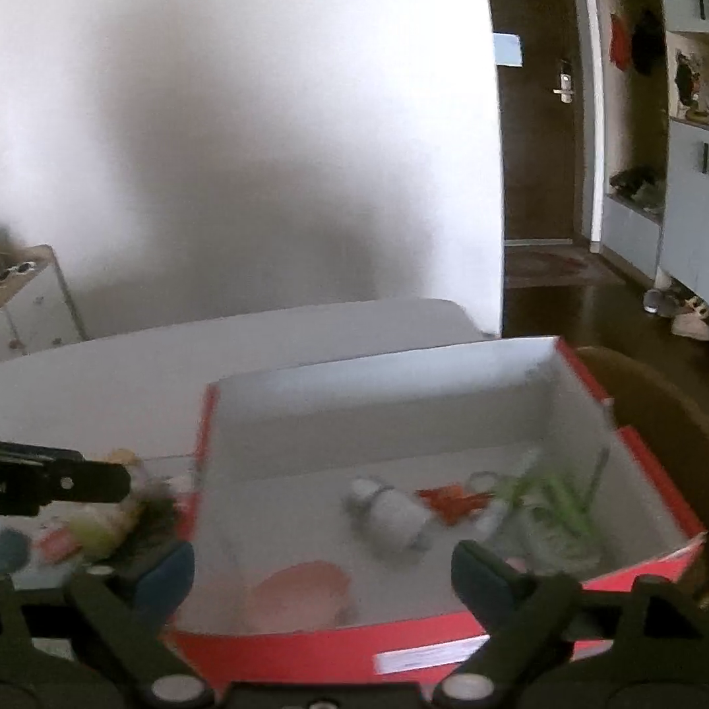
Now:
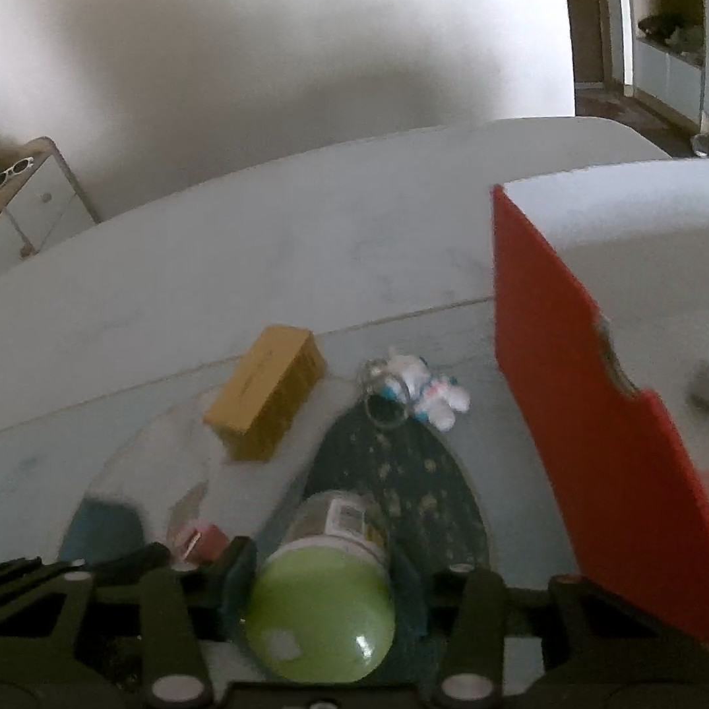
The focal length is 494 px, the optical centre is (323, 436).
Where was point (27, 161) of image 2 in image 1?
[29, 265]
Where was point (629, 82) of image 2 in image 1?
[596, 238]
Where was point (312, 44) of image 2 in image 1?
[271, 204]
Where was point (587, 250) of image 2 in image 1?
[282, 418]
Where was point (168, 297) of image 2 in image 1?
[84, 415]
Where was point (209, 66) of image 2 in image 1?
[185, 212]
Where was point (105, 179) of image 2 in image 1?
[92, 292]
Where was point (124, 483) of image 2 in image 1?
[27, 522]
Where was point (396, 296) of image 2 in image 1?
hidden
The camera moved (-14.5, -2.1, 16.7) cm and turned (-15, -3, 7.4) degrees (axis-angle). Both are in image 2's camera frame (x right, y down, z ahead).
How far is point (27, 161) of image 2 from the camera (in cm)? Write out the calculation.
Same point in image 1: (29, 265)
Lens distortion: too large to triangulate
Depth: about 81.0 cm
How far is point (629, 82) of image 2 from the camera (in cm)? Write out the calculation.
Same point in image 1: (596, 238)
Lens distortion: too large to triangulate
Depth: about 174.0 cm
